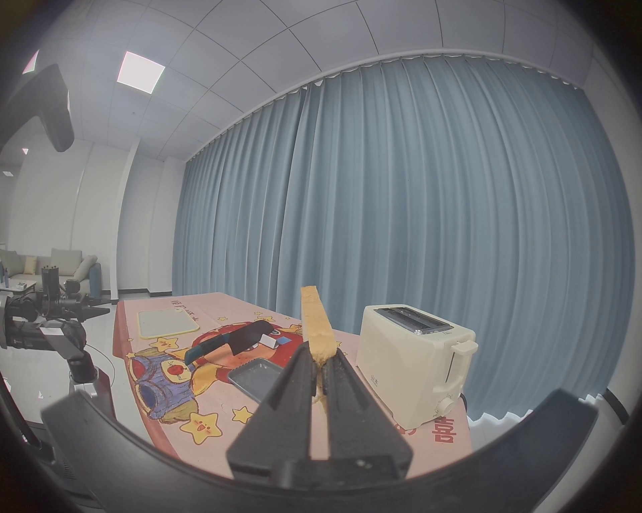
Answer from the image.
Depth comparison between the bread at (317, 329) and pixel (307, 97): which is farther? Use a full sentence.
Between the bread at (317, 329) and pixel (307, 97), the object deeper in the scene is pixel (307, 97).
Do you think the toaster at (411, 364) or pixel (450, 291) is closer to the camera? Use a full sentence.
Measured from the camera, the closer of the toaster at (411, 364) and pixel (450, 291) is the toaster at (411, 364).
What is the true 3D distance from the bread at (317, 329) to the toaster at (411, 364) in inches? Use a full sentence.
The 3D distance between the bread at (317, 329) and the toaster at (411, 364) comes to 8.8 inches.
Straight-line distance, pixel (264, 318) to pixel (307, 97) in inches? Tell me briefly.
The estimated distance from pixel (307, 97) to pixel (264, 318) is 78.7 inches.
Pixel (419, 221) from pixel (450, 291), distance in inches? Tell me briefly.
The estimated distance from pixel (450, 291) to pixel (419, 221) is 17.5 inches.
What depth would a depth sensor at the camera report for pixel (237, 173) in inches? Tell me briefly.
The range from the camera to pixel (237, 173) is 71.2 inches.
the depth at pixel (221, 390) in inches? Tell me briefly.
Pixel (221, 390) is at a depth of 9.8 inches.
